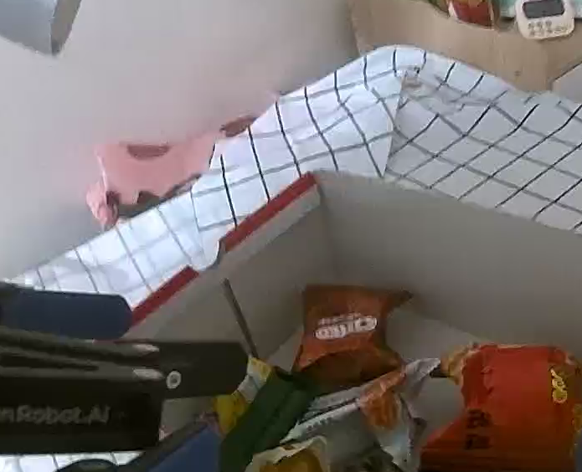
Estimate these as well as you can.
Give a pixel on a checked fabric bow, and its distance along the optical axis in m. can't see any checked fabric bow
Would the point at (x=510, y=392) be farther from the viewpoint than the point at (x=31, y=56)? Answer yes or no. no
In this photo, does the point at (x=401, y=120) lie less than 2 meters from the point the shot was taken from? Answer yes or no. yes
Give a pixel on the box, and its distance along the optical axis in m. (x=498, y=235), 0.352 meters
